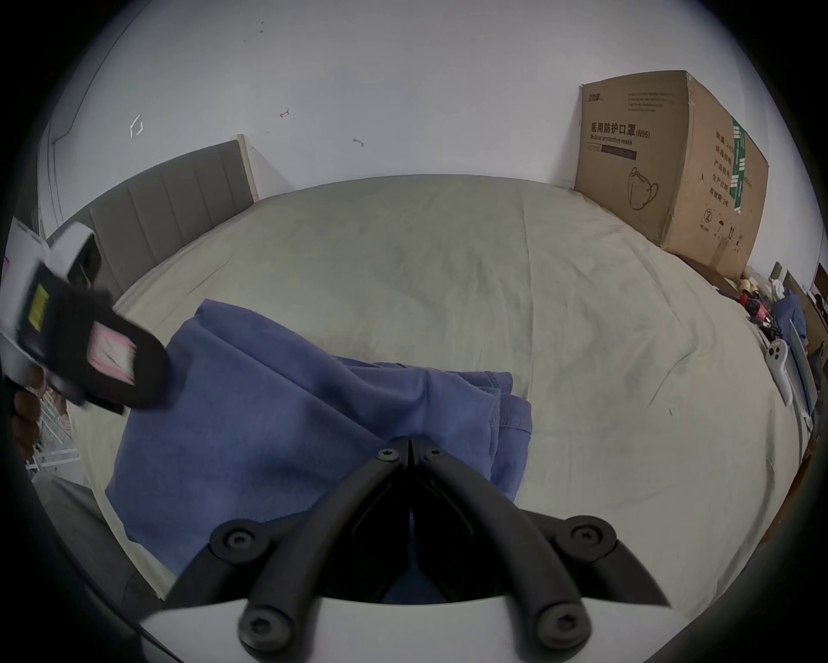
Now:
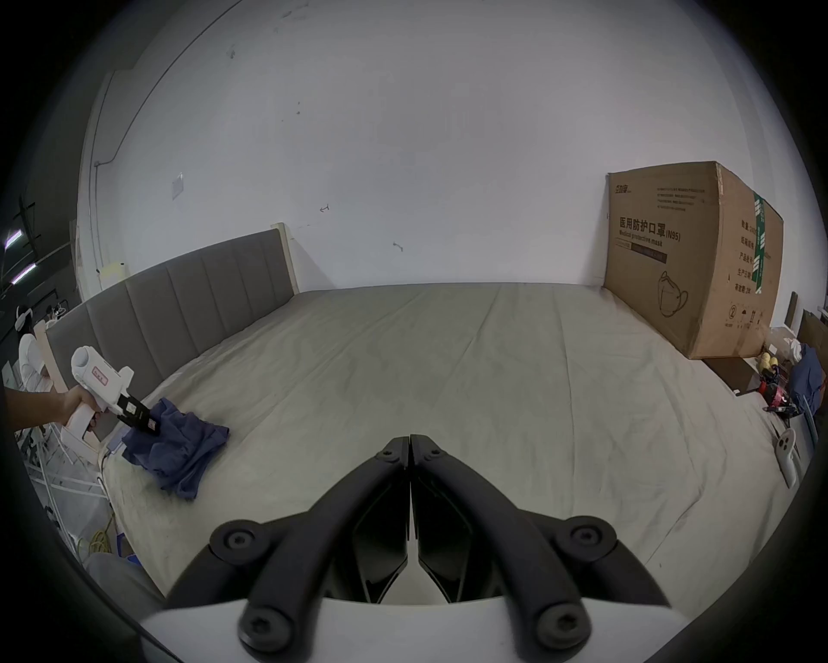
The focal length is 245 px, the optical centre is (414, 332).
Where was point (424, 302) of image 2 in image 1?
[381, 185]
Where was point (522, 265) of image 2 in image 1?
[487, 160]
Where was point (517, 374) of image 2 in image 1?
[466, 218]
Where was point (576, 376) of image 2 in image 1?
[532, 225]
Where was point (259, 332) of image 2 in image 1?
[216, 231]
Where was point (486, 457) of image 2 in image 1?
[423, 267]
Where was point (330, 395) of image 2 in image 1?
[270, 247]
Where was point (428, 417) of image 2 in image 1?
[365, 244]
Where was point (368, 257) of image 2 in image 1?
[327, 155]
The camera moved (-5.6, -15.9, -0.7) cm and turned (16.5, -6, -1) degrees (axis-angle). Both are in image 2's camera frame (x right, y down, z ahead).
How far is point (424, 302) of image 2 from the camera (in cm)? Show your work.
Match in image 1: (381, 185)
Lens distortion: too large to triangulate
Depth by eye ≈ 82.8 cm
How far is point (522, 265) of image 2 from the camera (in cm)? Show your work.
Match in image 1: (487, 160)
Lens distortion: too large to triangulate
Depth by eye ≈ 95.5 cm
